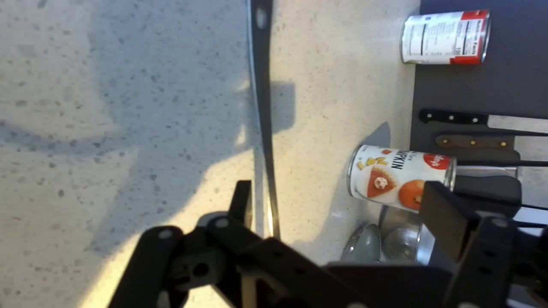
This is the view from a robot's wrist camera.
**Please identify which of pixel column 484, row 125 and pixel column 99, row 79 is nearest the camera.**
Pixel column 99, row 79.

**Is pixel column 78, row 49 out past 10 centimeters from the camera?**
Yes.

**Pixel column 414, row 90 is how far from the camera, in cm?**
57.3 centimeters.

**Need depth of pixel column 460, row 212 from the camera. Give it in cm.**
12.6 centimeters.

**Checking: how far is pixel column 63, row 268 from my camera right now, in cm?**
14.2 centimeters.

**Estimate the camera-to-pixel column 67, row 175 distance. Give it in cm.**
13.7 centimeters.

